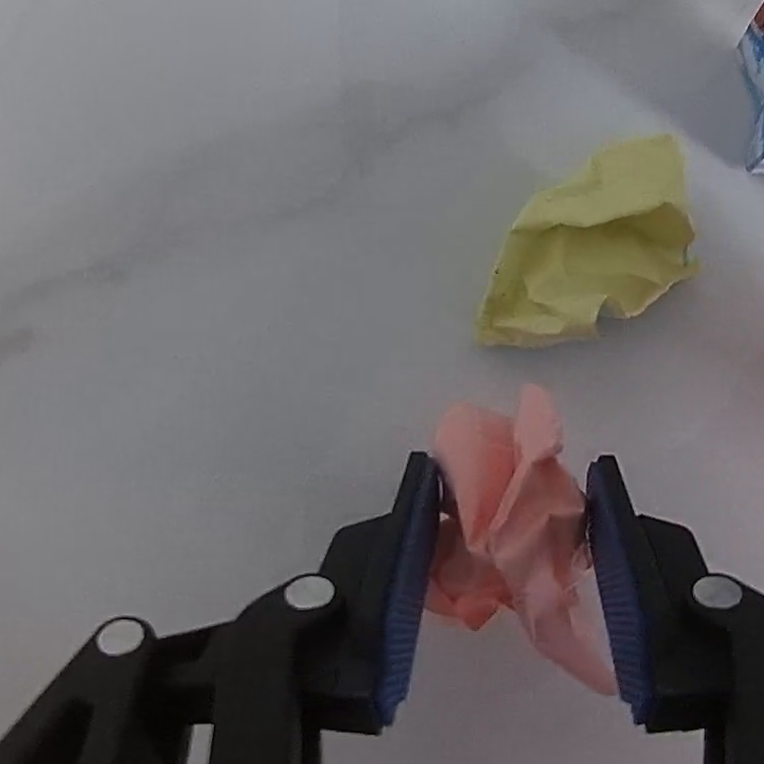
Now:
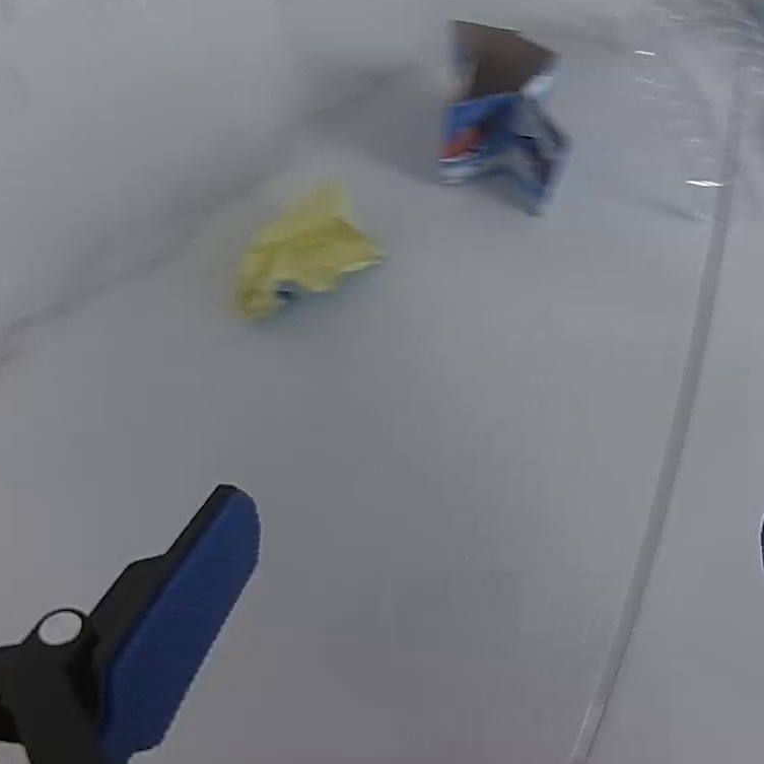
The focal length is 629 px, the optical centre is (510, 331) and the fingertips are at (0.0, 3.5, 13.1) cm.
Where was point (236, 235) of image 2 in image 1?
[449, 191]
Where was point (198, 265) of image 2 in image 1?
[379, 226]
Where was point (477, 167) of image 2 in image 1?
out of view
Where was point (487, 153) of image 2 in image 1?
out of view
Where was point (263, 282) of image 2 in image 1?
[533, 287]
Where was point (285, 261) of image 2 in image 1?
[560, 255]
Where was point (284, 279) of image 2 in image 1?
[596, 295]
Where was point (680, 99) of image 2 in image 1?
out of view
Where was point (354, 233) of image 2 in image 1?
[673, 230]
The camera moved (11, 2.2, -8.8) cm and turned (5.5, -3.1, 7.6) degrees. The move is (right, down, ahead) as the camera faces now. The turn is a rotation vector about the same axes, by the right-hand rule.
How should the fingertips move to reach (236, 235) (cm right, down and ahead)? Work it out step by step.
Same point in image 1: (449, 191)
Lens distortion: too large to triangulate
Depth ≈ 25.6 cm
Right of the camera ≈ -12.0 cm
Down from the camera ≈ -4.2 cm
Offset = (right, down, depth) − fingertips = (-12.0, -4.2, 25.6) − (0.0, 3.5, 13.1) = (-12.0, -7.7, 12.5) cm
Between the fingers? no
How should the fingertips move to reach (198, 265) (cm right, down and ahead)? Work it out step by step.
Same point in image 1: (379, 226)
Lens distortion: too large to triangulate
Depth ≈ 24.9 cm
Right of the camera ≈ -13.6 cm
Down from the camera ≈ -2.9 cm
Offset = (right, down, depth) − fingertips = (-13.6, -2.9, 24.9) − (0.0, 3.5, 13.1) = (-13.6, -6.4, 11.8) cm
Between the fingers? no
